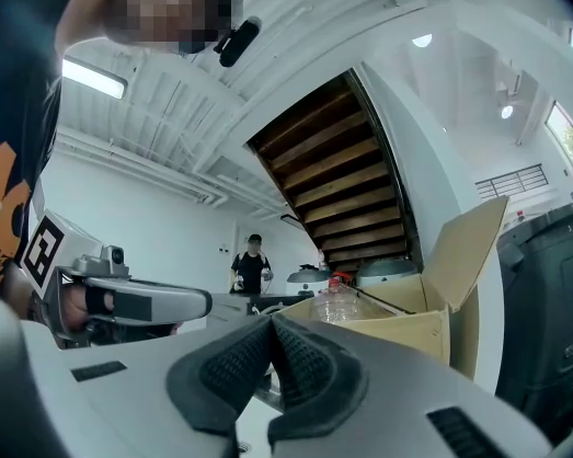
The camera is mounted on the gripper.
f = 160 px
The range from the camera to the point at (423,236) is one hundred forty-seven centimetres.
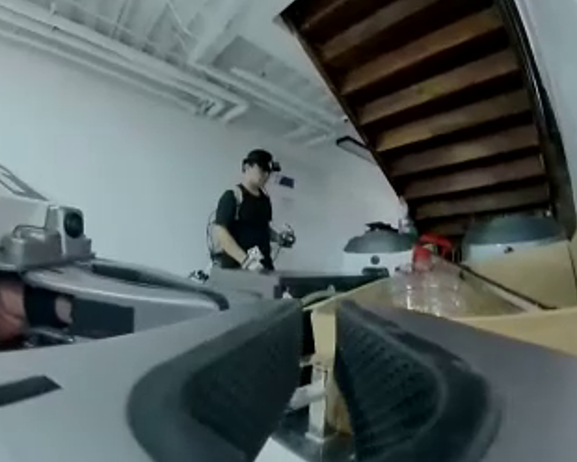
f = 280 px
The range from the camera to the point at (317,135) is three hundred eight centimetres.
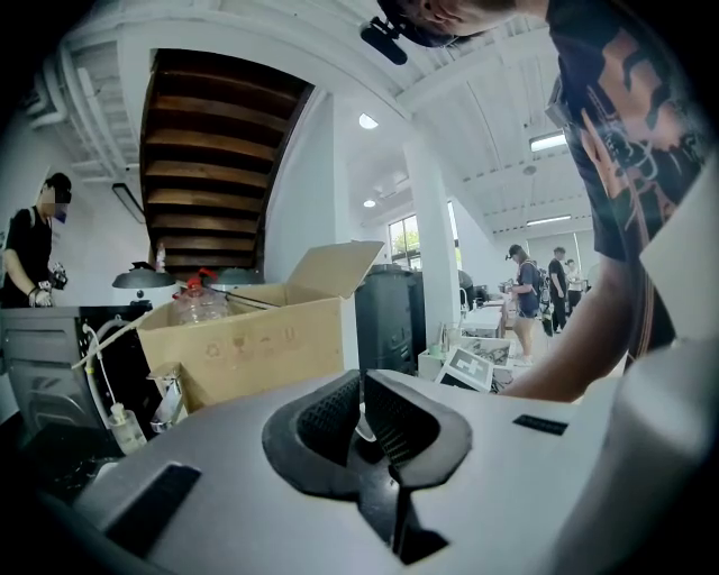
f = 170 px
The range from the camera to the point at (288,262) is one hundred thirty-six centimetres.
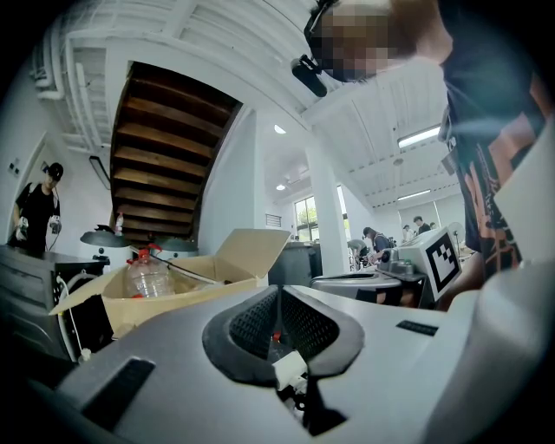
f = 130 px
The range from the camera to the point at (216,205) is one hundred fifty centimetres.
